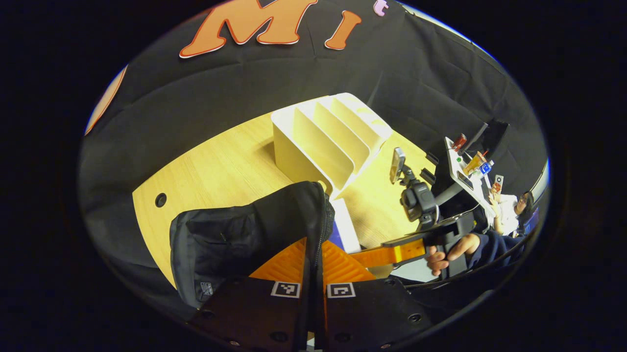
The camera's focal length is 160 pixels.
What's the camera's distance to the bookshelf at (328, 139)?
36.5cm.

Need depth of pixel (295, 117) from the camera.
39.4cm.

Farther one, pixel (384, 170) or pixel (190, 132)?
Pixel (384, 170).

